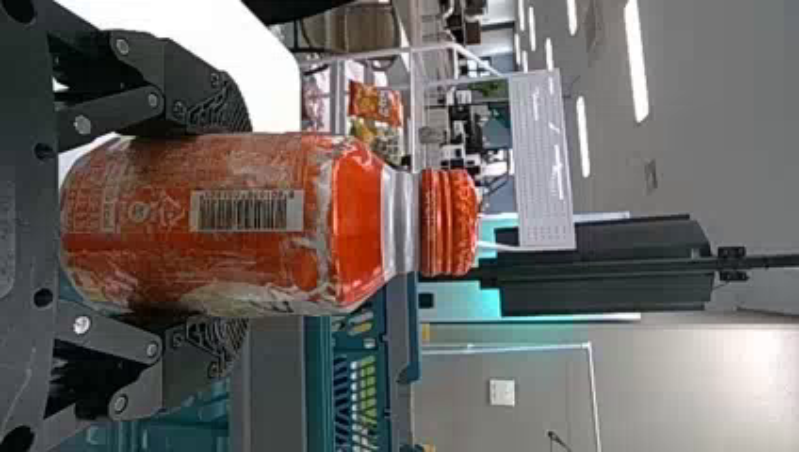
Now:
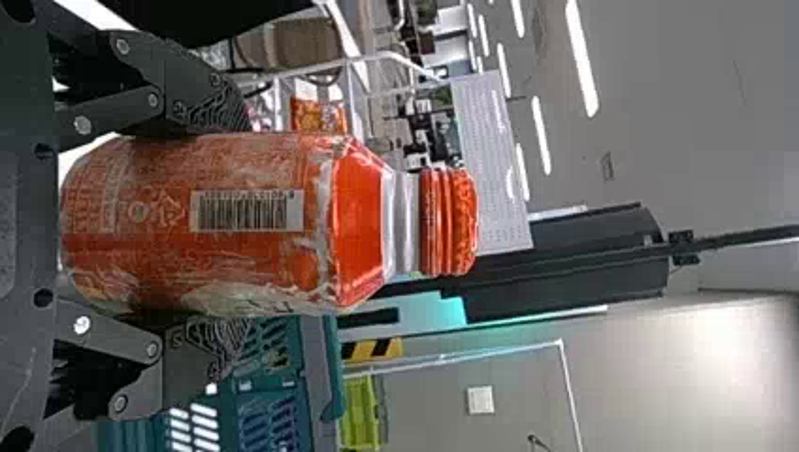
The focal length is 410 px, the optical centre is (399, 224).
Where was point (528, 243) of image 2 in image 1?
[571, 244]
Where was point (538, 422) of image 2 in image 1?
[558, 421]
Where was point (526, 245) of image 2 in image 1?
[569, 246]
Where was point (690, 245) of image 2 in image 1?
[740, 262]
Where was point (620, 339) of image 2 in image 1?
[651, 349]
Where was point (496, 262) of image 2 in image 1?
[538, 259]
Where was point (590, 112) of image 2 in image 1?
[639, 117]
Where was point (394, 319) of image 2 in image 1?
[429, 304]
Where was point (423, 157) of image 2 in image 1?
[458, 148]
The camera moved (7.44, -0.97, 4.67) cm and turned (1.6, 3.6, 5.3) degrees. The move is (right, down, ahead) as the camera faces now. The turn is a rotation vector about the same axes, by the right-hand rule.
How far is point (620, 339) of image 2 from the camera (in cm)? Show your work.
Match in image 1: (651, 349)
Lens distortion: small
Without the rotation = (651, 349) rotated by (-1.6, -3.6, -5.3) degrees = (629, 335)
Parallax in x = 629 - 620 = 9 px, too small to triangulate
Estimated depth ≈ 198.8 cm
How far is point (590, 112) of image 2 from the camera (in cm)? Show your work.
Match in image 1: (639, 117)
Lens distortion: small
Without the rotation = (639, 117) rotated by (-1.6, -3.6, -5.3) degrees = (594, 113)
Parallax in x = 594 - 590 = 4 px, too small to triangulate
Estimated depth ≈ 413.6 cm
